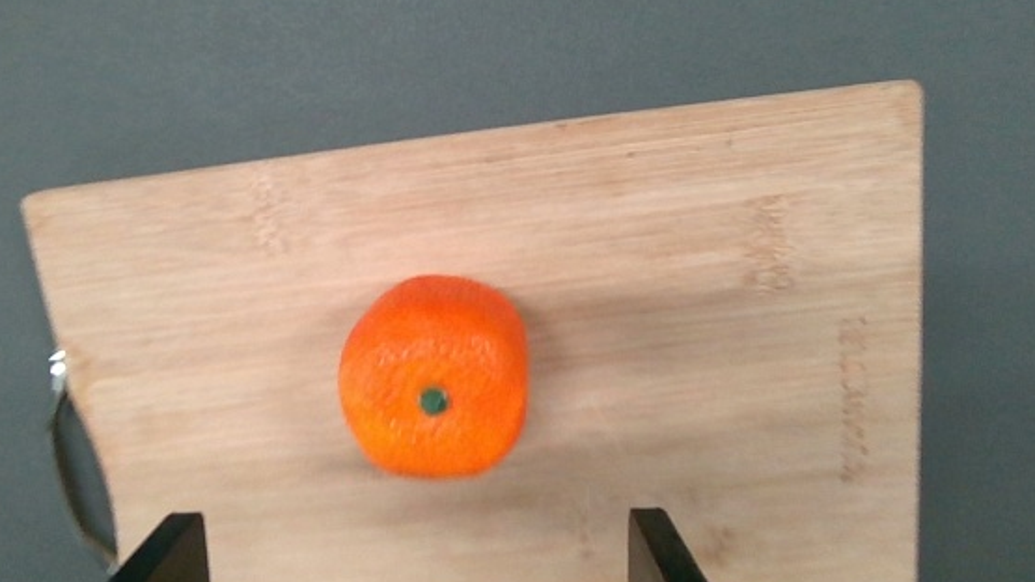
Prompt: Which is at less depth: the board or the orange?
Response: Looking at the board and the orange, the camera sits closer to the orange.

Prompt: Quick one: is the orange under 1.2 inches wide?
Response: Nope

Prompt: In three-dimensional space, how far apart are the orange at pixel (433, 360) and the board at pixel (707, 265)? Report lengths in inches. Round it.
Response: distance from the orange at pixel (433, 360) to the board at pixel (707, 265) is roughly 4 inches

